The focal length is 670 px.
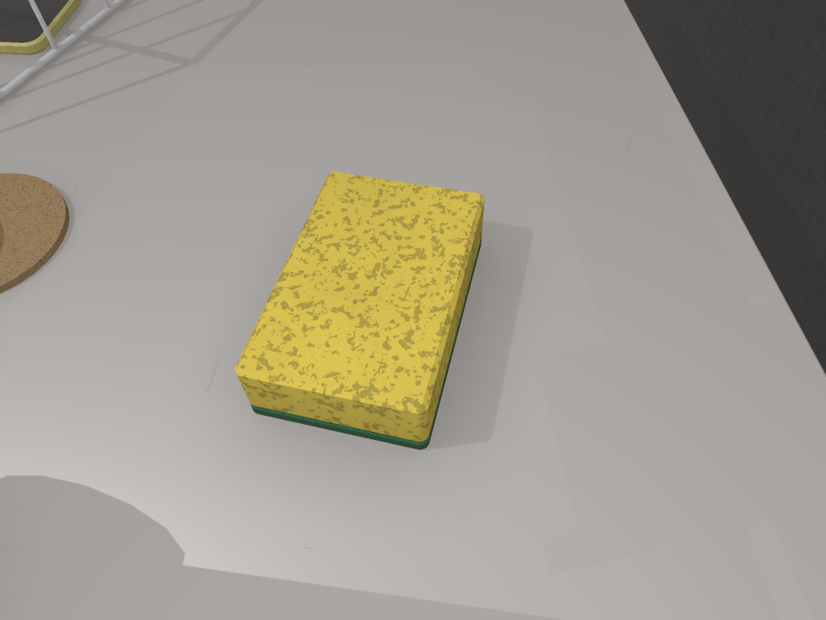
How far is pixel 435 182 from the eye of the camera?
349mm

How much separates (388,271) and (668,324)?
124 mm

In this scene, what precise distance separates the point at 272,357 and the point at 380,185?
0.098 meters

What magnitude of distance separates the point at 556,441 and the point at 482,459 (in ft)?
0.097

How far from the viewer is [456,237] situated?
28.1 centimetres

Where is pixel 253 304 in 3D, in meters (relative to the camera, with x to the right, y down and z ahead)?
(-0.072, -0.002, 0.304)

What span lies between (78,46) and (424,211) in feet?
0.968

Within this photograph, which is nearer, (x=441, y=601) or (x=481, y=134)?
(x=441, y=601)

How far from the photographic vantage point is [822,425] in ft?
0.851

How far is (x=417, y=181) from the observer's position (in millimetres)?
350

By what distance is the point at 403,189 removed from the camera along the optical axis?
300 millimetres

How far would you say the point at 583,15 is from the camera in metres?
0.439

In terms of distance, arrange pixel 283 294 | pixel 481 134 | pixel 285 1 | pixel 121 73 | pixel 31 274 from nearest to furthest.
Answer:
pixel 283 294 < pixel 31 274 < pixel 481 134 < pixel 121 73 < pixel 285 1

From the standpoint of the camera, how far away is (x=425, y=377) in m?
0.241

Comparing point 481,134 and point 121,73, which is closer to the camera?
point 481,134

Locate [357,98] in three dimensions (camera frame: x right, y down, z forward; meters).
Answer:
(-0.032, -0.124, 0.394)

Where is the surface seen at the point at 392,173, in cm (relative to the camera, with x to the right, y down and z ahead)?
(-1.1, -7.2, 35.4)

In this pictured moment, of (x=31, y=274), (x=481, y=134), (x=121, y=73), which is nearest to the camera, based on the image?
(x=31, y=274)

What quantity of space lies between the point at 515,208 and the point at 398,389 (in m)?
0.137

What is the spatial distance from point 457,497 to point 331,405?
0.058m

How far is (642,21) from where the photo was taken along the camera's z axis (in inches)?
33.01

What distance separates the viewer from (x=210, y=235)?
0.331 meters
